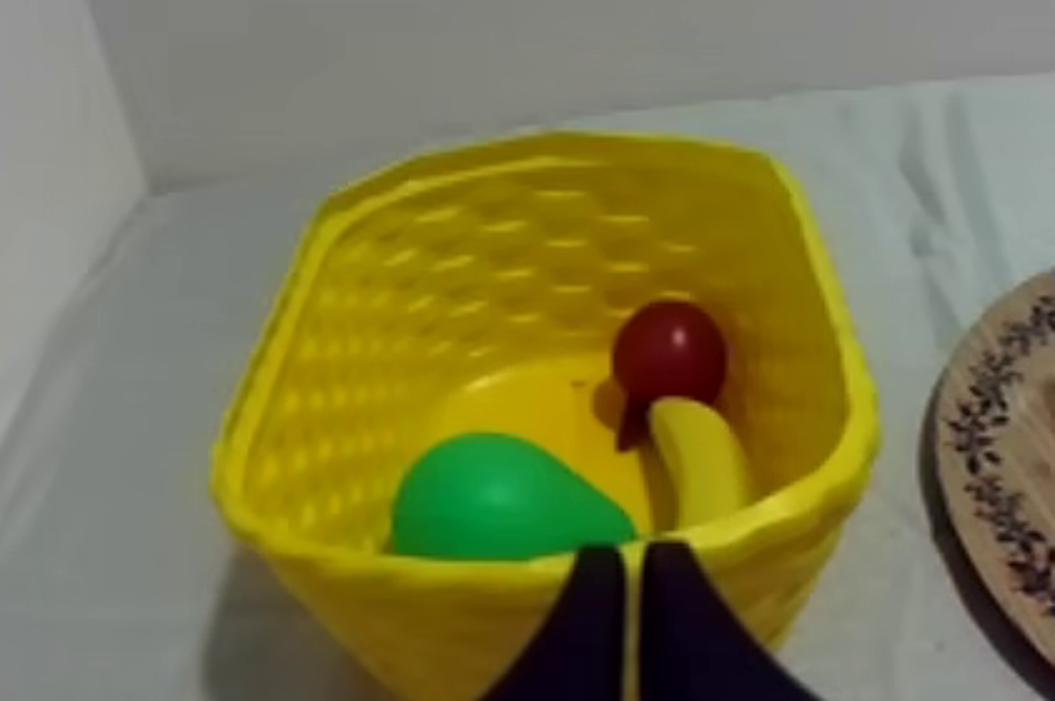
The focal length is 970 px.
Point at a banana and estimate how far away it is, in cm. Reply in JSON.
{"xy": [700, 461], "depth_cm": 35.0}
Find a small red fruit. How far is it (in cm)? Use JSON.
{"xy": [670, 349], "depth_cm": 39.3}
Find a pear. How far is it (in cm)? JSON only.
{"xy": [492, 499], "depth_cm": 30.5}
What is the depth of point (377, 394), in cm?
38.2
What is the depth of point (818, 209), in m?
0.529
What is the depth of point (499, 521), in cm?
30.2
